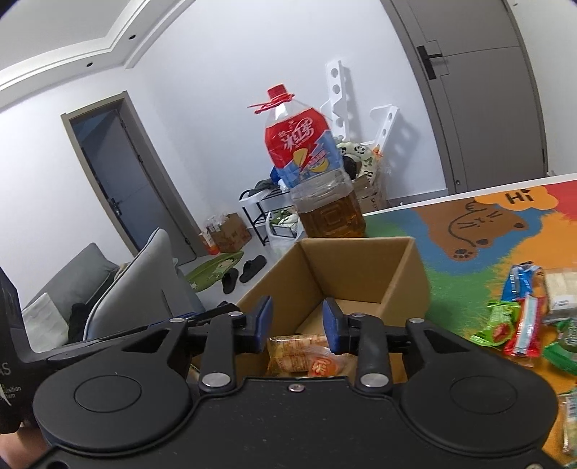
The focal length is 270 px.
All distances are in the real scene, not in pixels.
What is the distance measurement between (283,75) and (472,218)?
1786 millimetres

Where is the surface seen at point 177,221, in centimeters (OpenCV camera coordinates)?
(-127.2, -18.5, 270.7)

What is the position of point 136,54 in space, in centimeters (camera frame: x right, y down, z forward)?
(-159.4, -183.2, 186.3)

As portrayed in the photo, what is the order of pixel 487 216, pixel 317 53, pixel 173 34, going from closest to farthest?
pixel 487 216, pixel 317 53, pixel 173 34

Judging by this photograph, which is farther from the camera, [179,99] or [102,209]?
[179,99]

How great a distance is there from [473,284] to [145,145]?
284.9cm

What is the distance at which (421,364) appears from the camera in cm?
6.4

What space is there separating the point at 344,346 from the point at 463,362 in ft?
0.15

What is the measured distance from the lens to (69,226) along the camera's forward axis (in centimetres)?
156.9

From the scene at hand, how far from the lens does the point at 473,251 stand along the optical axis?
0.31m

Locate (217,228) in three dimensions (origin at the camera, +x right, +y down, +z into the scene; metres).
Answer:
(-0.759, -0.097, 2.531)

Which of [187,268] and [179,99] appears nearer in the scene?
[179,99]

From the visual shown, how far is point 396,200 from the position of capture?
1.91 meters

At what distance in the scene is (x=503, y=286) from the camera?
233 millimetres

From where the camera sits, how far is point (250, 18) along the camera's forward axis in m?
1.49

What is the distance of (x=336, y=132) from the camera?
5.605ft

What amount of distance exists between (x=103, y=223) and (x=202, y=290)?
105.1cm

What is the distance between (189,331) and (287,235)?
5.905ft

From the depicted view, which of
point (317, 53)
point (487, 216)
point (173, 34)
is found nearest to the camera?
point (487, 216)

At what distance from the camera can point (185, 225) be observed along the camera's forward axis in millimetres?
2733

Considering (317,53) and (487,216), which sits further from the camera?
(317,53)

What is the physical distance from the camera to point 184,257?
2924 mm

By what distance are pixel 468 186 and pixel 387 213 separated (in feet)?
5.14
